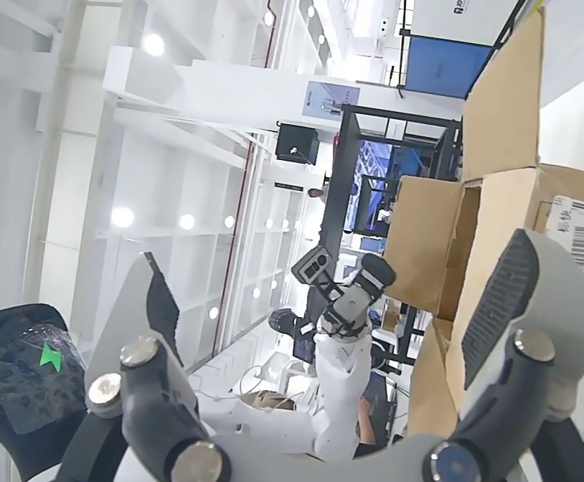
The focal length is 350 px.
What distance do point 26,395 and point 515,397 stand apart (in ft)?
2.229

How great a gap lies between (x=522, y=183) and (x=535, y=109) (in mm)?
60

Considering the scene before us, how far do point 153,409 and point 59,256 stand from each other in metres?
4.899

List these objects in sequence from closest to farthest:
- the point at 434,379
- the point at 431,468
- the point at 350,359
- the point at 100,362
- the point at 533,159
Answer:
the point at 431,468, the point at 100,362, the point at 533,159, the point at 434,379, the point at 350,359

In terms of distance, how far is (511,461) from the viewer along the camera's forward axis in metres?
0.059

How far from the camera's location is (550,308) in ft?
0.232

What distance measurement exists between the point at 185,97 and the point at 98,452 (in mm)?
4802

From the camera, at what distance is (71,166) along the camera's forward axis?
13.473 ft

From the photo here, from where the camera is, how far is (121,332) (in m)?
0.097

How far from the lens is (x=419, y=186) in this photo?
23.60 inches

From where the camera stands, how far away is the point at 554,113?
1.851 ft

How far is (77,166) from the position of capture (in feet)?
13.445

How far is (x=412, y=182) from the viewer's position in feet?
1.992

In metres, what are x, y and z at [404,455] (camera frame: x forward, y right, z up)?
(0.061, 0.019, -0.038)

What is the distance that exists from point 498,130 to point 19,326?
2.430ft

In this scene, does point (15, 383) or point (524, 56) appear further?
point (15, 383)

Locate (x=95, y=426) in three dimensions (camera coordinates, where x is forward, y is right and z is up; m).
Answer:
(0.087, -0.045, -0.042)

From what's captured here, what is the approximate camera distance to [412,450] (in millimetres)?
61

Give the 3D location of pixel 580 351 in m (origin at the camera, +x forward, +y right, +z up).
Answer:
(0.069, 0.063, -0.025)

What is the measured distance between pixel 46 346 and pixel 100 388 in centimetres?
63.3

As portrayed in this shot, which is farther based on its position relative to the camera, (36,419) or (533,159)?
(36,419)

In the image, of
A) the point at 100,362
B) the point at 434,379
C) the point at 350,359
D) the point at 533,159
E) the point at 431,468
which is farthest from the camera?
the point at 350,359

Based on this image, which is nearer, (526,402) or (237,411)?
(526,402)
